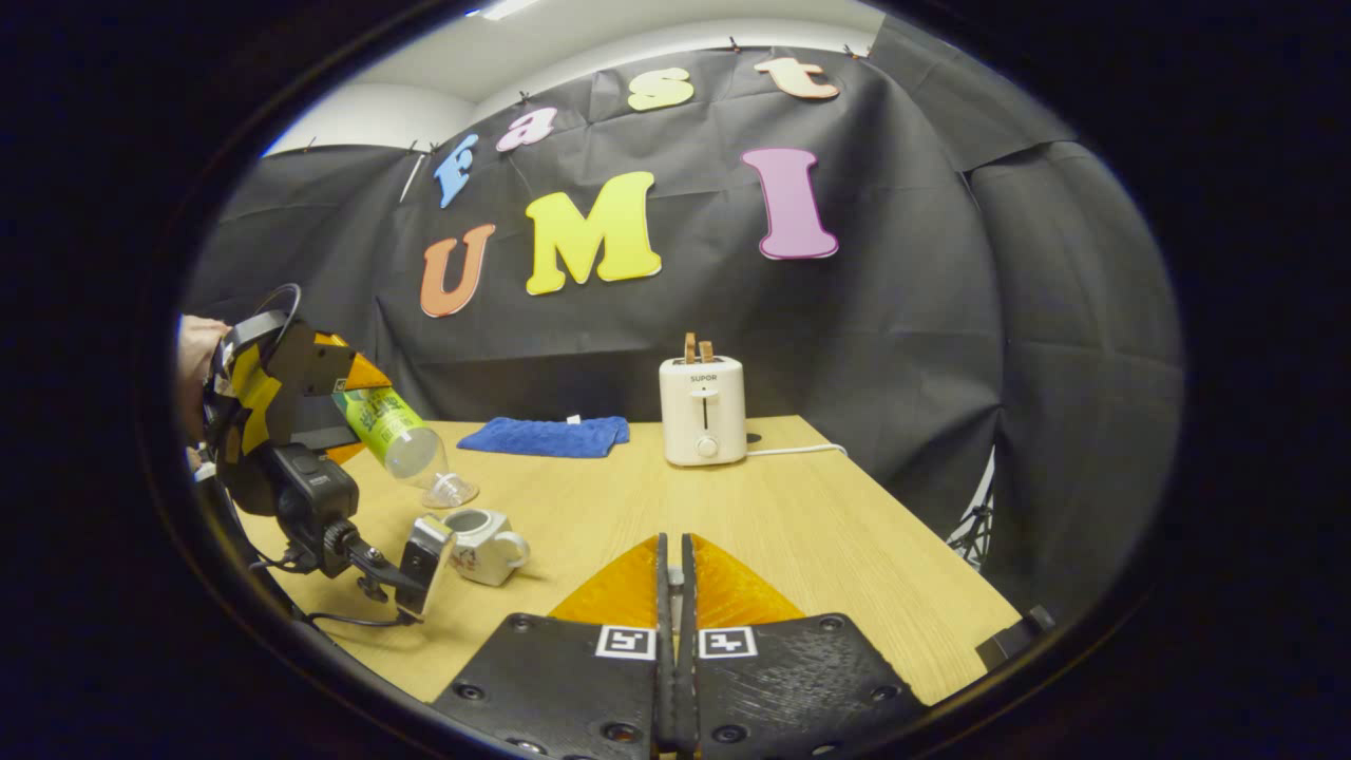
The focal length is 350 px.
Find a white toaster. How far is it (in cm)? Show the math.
Pixel: (702, 410)
Opposite edges: (662, 413), (744, 408)
Span in pixels = sqrt((744 - 662)^2 + (413 - 408)^2) = 82 px
Actual span: about 12.2 cm
Depth = focal length * actual span / span in pixels = 350 * 12.2 / 82 = 52.1 cm
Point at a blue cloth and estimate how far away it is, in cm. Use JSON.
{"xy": [544, 435], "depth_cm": 67.5}
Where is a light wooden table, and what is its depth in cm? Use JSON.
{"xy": [802, 528], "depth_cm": 31.3}
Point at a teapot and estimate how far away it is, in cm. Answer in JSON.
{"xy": [483, 544], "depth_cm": 21.4}
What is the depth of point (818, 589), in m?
0.214
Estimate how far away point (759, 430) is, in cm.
70.1
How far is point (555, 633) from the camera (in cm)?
6.8
